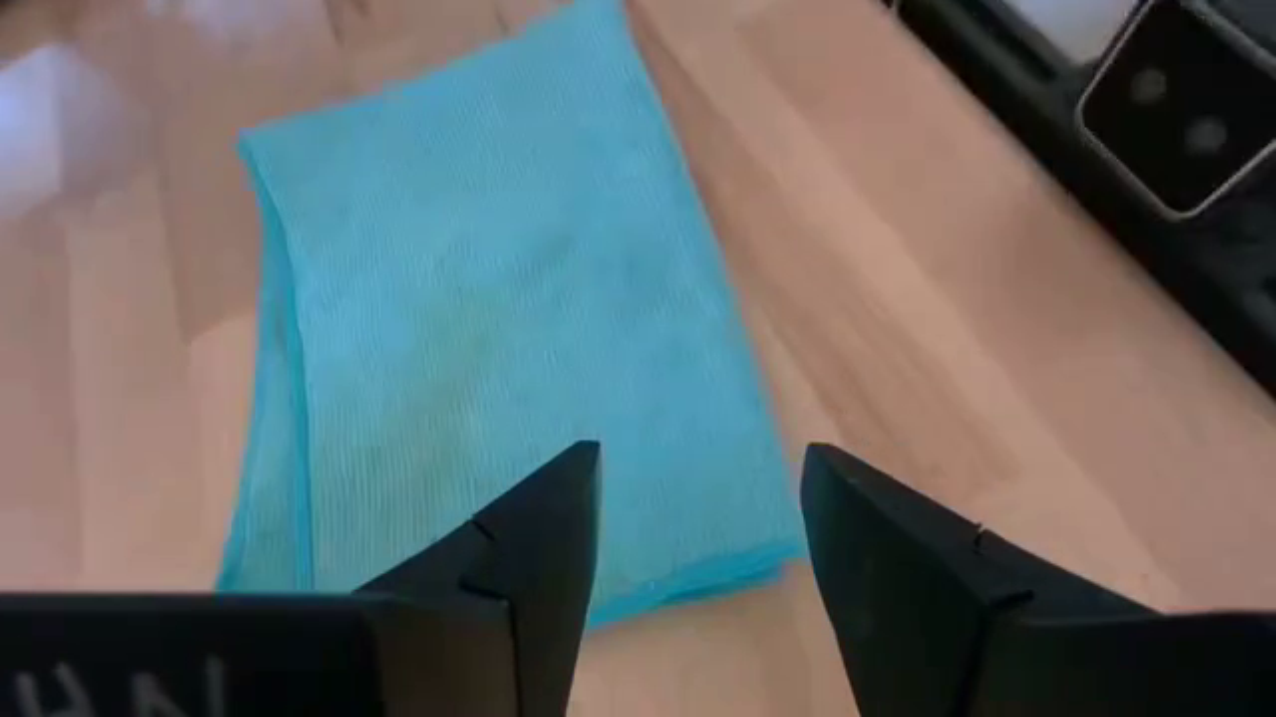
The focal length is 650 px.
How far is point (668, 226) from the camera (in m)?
0.211
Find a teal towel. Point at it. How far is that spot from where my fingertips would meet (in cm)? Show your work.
Where the fingertips would meet: pixel (703, 476), depth ≈ 11.0 cm
Teal towel: pixel (499, 317), depth ≈ 21.4 cm
Ahead = object depth − fingertip depth = 21.4 − 11.0 = 10.4 cm
Right of the fingertips ≈ -5.8 cm
Down from the fingertips ≈ -3.4 cm
Distance = √(ahead² + right² + down²) = √(10.4² + (-5.8)² + (-3.4)²) = 12.4 cm
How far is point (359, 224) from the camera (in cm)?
23.7
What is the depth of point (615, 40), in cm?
24.7
